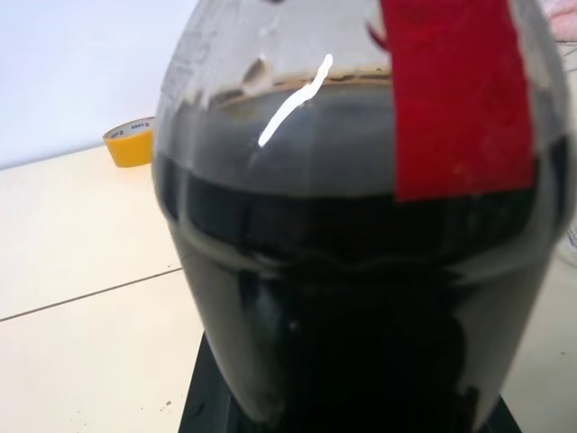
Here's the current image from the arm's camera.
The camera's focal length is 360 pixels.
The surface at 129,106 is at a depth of 20.3 inches.
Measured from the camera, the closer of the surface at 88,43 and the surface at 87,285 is the surface at 87,285.
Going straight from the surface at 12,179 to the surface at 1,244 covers 7.7 inches.
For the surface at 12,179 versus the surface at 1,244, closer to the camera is the surface at 1,244.
